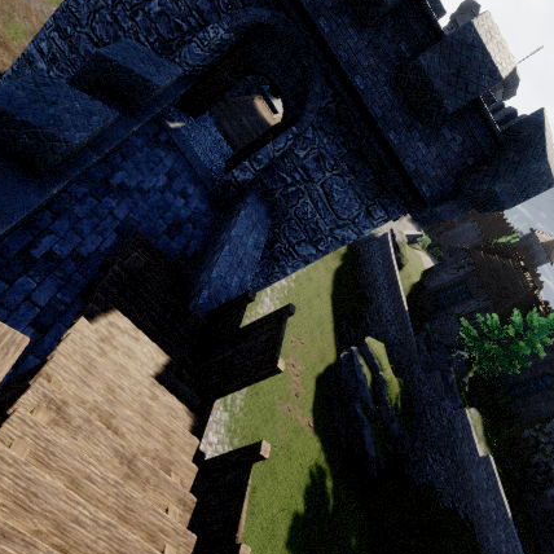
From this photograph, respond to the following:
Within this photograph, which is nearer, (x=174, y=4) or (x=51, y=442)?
(x=51, y=442)

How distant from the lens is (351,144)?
10.1 m

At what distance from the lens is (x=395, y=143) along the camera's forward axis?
9300 mm

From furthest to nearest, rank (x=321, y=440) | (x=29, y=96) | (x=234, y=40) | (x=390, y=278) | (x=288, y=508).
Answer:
(x=390, y=278) → (x=321, y=440) → (x=288, y=508) → (x=234, y=40) → (x=29, y=96)

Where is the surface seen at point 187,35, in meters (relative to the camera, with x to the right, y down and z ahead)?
(-2.29, -6.23, 10.28)

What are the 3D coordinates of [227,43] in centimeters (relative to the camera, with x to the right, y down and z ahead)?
(-131, -625, 1058)

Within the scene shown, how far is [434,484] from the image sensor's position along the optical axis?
88.0 ft

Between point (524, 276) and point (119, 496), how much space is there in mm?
38705

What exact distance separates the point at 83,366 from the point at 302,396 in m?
24.1

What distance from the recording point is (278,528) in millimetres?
21521

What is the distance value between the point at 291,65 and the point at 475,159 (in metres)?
5.55

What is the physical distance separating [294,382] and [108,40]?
2139cm

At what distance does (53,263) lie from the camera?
7.36 metres

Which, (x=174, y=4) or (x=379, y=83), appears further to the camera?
(x=174, y=4)

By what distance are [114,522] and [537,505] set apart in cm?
3178

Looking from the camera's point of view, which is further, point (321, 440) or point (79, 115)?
point (321, 440)

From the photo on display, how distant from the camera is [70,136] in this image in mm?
5989

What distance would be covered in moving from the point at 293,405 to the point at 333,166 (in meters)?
18.8

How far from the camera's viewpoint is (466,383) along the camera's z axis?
3025cm

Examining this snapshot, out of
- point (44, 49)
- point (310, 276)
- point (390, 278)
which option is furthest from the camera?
point (390, 278)

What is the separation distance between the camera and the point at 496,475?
24933 mm

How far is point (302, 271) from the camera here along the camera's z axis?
1332 inches

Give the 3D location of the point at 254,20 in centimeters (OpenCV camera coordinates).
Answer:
(-53, -622, 947)
